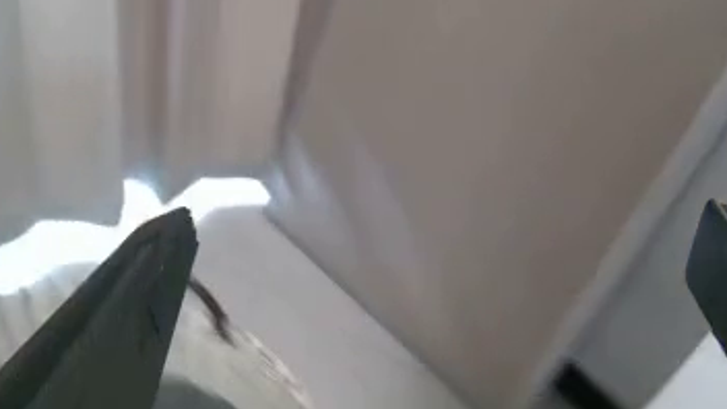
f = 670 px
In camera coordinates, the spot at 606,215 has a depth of 107 cm.
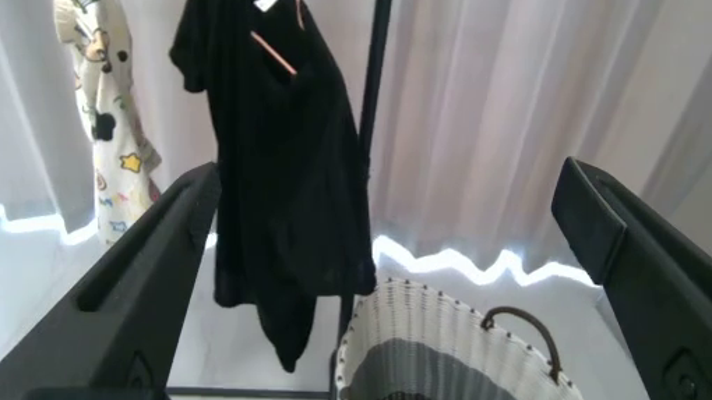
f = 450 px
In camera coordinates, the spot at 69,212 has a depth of 139 cm.
